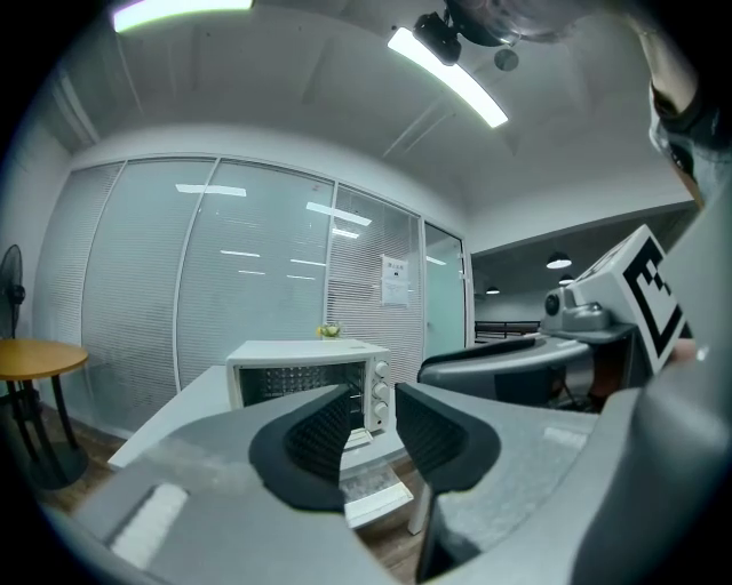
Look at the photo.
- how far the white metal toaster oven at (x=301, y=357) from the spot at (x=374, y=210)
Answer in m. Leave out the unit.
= 1.66
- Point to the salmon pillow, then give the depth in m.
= Not in frame
